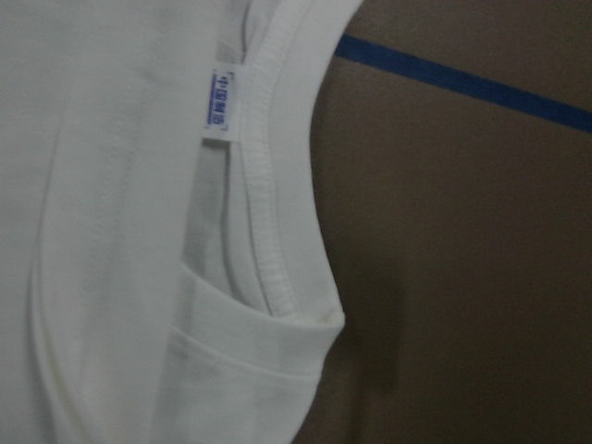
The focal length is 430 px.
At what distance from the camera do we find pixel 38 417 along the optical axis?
142 mm

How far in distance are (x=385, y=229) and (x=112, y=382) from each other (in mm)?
117

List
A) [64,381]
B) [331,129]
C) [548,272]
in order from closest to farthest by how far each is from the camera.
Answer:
[64,381] → [331,129] → [548,272]

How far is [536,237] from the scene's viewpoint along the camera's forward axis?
19.5 centimetres

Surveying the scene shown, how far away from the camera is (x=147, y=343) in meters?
0.151

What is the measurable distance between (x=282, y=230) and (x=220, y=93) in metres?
0.057

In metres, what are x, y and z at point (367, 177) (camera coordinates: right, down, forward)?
(0.029, -0.018, 0.177)

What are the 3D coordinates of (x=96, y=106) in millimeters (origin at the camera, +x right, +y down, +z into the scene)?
(-70, -40, 149)

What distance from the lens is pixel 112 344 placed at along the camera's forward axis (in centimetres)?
14.8

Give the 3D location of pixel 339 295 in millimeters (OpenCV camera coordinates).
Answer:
(17, 30, 172)

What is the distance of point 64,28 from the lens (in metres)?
0.148

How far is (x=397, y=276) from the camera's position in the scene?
7.03 inches

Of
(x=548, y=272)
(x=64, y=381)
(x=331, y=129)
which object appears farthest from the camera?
(x=548, y=272)

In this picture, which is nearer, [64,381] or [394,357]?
[64,381]

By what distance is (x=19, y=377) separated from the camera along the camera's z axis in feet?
0.463

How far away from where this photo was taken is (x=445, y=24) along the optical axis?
0.187 meters

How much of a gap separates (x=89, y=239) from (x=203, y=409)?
0.073 m

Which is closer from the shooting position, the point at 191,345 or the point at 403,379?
the point at 191,345

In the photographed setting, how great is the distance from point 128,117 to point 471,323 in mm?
162

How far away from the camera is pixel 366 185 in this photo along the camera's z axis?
0.176 meters

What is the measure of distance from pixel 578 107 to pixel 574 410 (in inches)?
5.60
